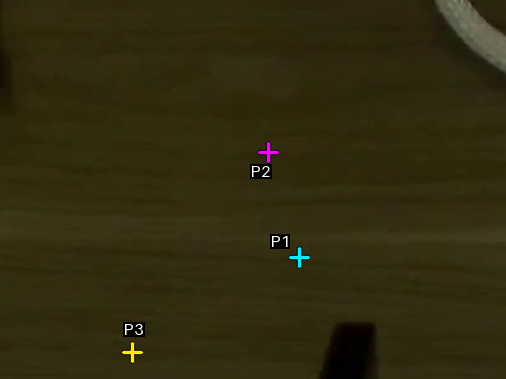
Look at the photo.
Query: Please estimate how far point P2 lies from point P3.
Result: about 0.121 m
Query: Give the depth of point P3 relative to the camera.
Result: about 0.462 m
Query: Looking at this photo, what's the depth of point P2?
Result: about 0.437 m
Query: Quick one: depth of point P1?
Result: about 0.442 m
